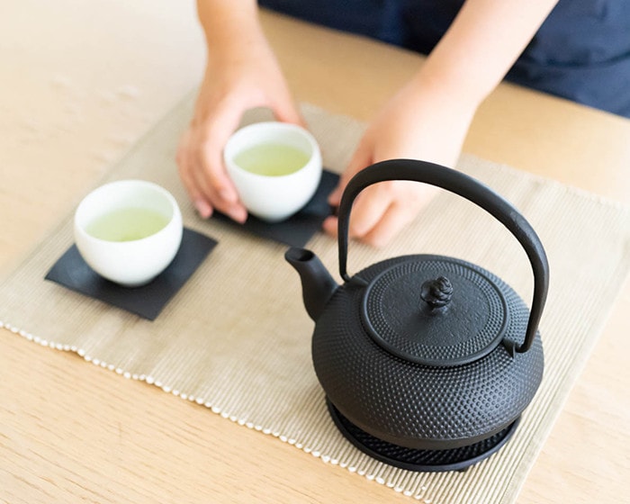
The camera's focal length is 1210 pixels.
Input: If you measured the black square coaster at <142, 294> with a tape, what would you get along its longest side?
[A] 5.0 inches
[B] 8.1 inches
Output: A
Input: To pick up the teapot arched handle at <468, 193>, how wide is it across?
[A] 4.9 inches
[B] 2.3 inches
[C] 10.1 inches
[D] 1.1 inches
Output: A
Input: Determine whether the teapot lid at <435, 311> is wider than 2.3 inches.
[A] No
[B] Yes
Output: B
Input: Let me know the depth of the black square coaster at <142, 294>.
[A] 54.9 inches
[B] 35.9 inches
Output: B
